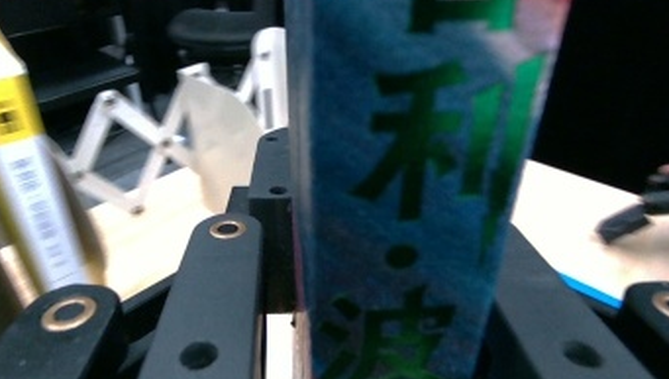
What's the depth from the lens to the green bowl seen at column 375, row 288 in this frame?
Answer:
I can't spot any green bowl.
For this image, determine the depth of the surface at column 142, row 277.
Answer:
35cm
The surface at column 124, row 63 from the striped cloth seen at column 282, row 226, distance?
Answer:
There isn't a striped cloth in this view.
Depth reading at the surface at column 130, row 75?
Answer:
150cm
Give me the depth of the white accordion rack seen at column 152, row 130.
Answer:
32cm
